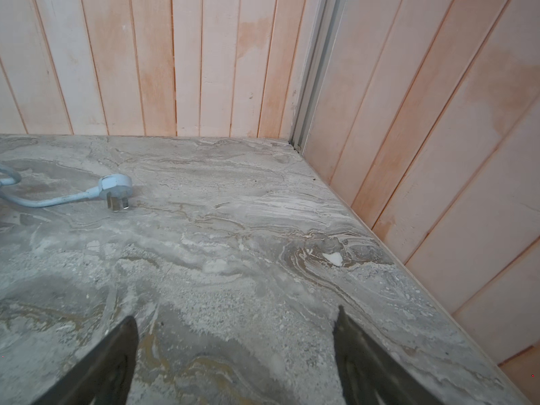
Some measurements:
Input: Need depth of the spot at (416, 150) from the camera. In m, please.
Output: about 0.316 m
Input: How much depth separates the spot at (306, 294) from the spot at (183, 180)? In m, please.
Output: about 0.104 m
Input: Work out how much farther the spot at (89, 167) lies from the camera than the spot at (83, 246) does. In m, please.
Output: about 0.103 m
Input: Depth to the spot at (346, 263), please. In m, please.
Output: about 0.264 m
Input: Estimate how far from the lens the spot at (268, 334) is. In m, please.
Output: about 0.183 m
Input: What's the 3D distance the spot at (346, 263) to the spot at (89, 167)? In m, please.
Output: about 0.376 m
